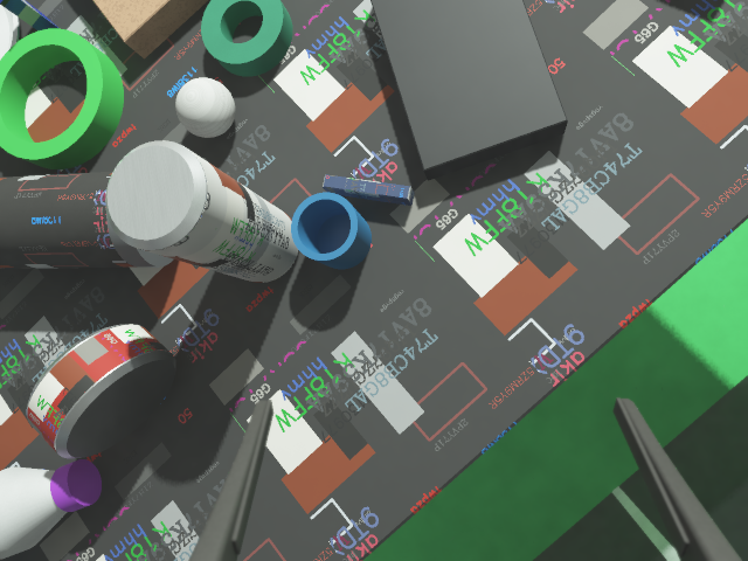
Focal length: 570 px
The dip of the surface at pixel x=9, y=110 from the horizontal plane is 90°.
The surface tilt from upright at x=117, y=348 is 35°.
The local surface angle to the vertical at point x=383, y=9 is 90°.
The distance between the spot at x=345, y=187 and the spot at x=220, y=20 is 16 cm.
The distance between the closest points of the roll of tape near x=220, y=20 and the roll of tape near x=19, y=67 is 8 cm.
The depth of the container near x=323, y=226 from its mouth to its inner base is 4 cm.
